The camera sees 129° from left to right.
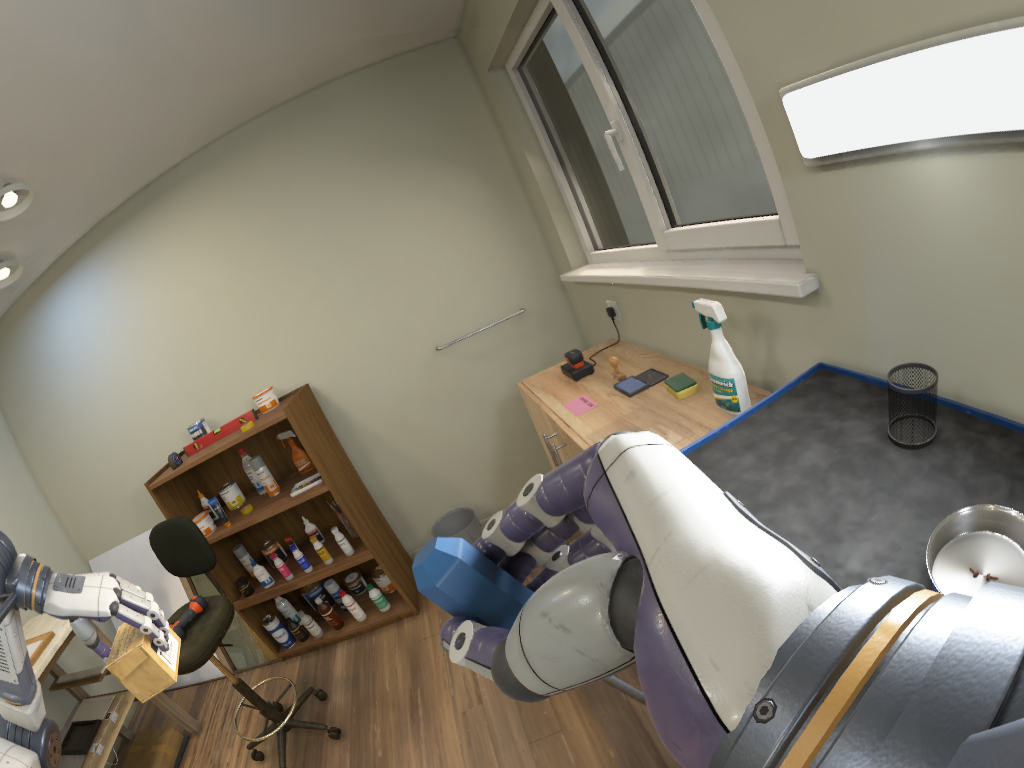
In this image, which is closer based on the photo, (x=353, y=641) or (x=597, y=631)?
(x=597, y=631)

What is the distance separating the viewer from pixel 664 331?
1.434m

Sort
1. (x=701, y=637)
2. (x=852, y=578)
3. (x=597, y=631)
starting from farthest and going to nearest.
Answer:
(x=852, y=578) → (x=597, y=631) → (x=701, y=637)

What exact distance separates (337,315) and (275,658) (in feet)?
6.129

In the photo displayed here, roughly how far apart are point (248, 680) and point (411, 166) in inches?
109.60

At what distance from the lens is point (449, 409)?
2.232m

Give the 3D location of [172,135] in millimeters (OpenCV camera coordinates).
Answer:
(-1484, -1086, 1384)

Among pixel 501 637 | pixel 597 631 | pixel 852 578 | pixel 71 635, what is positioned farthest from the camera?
pixel 71 635

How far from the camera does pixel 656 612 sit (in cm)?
7.4

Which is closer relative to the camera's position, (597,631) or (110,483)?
(597,631)

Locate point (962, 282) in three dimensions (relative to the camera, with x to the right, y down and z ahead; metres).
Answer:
(0.636, -0.143, 0.404)

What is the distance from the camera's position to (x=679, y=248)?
123.0cm

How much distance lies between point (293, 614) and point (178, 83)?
2.533 m

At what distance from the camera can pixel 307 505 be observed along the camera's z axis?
2.154m

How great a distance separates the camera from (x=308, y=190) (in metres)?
1.844

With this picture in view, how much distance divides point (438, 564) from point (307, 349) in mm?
2095

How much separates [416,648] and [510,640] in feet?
6.688

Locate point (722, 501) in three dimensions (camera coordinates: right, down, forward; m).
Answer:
(0.050, 0.028, 0.097)

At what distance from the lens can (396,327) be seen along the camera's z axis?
2.086 meters

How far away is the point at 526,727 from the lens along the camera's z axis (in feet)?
4.017

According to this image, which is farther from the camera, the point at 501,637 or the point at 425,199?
the point at 425,199

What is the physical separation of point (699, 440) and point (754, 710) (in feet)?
2.438

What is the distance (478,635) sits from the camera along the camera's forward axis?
0.133 meters
